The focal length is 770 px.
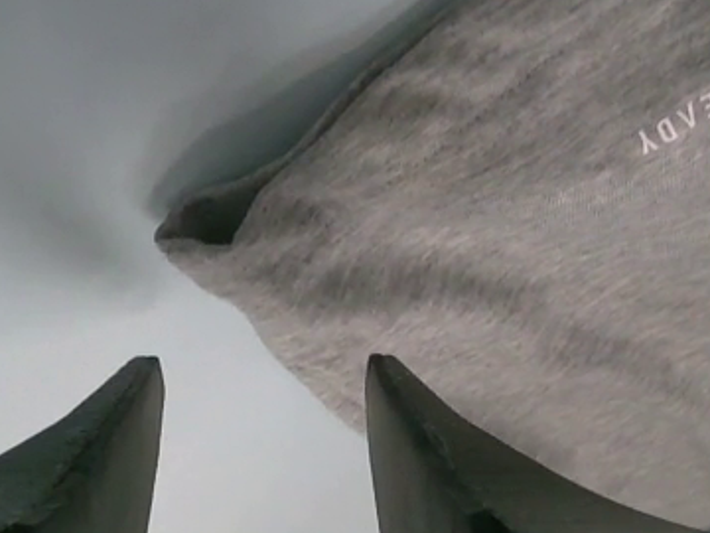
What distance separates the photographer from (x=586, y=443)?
0.326m

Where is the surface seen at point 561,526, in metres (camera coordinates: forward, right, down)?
(0.071, 0.018, 0.023)

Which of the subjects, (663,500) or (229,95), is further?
(663,500)

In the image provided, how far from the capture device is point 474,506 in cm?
7.9

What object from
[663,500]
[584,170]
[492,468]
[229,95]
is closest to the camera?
[492,468]

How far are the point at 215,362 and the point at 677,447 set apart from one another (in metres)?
0.250

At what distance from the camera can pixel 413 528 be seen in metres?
0.102

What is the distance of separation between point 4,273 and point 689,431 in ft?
1.013

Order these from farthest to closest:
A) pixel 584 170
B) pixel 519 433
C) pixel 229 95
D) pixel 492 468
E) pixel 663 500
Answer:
pixel 663 500, pixel 519 433, pixel 584 170, pixel 229 95, pixel 492 468

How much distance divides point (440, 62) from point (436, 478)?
0.113 meters

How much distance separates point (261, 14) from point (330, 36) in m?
0.017

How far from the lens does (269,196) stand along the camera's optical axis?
0.574ft

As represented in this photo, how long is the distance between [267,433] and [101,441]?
5.55 inches

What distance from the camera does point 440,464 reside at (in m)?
0.092

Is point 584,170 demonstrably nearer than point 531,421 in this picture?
Yes

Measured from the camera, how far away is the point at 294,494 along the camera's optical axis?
0.261m

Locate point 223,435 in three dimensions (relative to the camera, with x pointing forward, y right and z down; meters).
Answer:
(0.225, -0.039, 0.050)

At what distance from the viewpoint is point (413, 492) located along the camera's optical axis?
102 millimetres

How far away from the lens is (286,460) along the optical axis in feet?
0.811

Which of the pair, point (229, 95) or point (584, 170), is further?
point (584, 170)

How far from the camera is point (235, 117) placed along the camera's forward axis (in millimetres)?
162

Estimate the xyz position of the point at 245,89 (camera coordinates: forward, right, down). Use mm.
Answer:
(159, -23, -36)

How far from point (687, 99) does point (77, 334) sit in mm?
158
